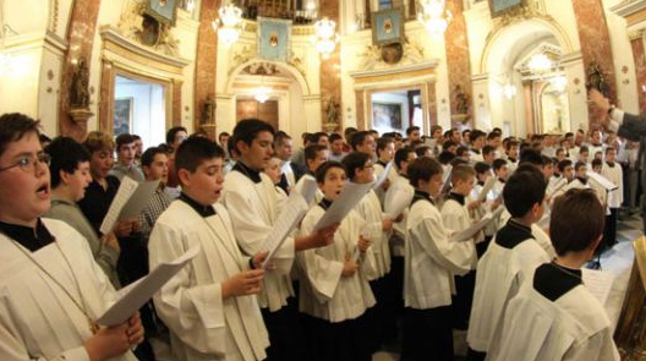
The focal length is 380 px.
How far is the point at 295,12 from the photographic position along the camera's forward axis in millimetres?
13686

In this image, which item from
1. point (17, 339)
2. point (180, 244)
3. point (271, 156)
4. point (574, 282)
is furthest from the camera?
point (271, 156)

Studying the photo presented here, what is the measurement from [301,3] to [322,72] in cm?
281

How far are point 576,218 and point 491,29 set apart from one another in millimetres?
11629

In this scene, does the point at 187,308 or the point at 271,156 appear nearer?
the point at 187,308

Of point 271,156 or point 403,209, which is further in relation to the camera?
point 403,209

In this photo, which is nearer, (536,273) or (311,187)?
(536,273)

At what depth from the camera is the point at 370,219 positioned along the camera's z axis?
122 inches

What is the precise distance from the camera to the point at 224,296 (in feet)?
5.19

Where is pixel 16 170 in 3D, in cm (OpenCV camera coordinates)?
(-88, -3, 122)

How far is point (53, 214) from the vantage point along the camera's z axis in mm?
1998

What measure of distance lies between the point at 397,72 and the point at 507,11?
3889mm

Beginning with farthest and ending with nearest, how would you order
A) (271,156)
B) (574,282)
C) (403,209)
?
(403,209)
(271,156)
(574,282)

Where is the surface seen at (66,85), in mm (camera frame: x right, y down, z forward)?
(-5073, -1950, 8157)

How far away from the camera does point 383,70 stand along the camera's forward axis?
42.3 feet

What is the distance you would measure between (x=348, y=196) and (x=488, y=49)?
11411mm

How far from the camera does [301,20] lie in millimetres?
13659

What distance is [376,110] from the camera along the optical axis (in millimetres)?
19205

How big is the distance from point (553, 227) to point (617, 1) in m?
10.3

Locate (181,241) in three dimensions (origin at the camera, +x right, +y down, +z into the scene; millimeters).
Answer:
(-579, 252, 1689)

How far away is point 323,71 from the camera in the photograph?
532 inches

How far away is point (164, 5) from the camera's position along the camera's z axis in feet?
36.3

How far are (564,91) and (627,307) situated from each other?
1645cm
